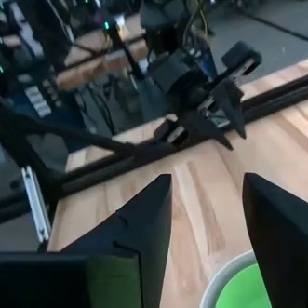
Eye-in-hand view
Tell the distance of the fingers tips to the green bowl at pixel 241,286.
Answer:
287 millimeters in a straight line.
